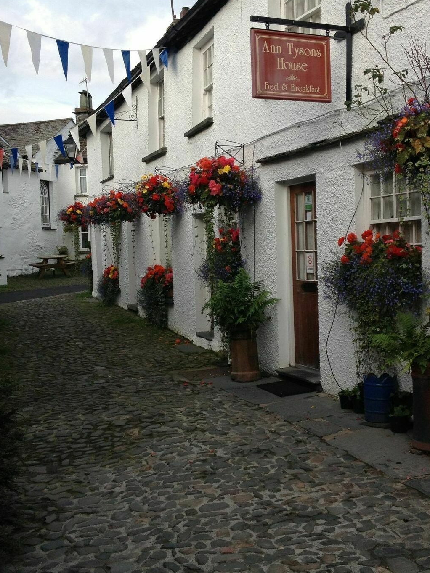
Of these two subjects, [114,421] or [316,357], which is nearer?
[114,421]

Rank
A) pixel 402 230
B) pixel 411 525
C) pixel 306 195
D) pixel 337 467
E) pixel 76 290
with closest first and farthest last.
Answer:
pixel 411 525
pixel 337 467
pixel 402 230
pixel 306 195
pixel 76 290

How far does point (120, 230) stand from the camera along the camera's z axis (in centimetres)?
1606

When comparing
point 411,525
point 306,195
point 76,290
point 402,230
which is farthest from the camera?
point 76,290

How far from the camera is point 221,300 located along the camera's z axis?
7961 mm

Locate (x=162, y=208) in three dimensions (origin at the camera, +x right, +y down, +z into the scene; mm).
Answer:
(-896, -1331, 10783)

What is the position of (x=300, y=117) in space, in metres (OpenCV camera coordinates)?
(0.98, -1.93, 7.20)

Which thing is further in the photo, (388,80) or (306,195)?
(306,195)

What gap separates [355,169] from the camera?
249 inches

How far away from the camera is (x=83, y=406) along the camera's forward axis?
721 cm

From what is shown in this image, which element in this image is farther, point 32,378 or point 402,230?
point 32,378

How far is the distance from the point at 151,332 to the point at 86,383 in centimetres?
410

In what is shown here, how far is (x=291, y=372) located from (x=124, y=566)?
4.47 m

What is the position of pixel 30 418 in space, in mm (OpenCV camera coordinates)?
(-1954, 1403, 6811)

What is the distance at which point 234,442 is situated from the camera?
564 cm

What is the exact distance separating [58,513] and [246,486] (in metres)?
1.32

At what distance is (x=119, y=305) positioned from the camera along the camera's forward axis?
55.5ft

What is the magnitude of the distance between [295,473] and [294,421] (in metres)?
1.35

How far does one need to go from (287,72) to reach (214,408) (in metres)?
3.56

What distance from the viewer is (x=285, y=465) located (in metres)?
5.01

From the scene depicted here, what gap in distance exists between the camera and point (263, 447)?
5.49m

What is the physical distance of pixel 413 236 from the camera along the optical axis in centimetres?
579

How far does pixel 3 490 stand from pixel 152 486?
4.03ft
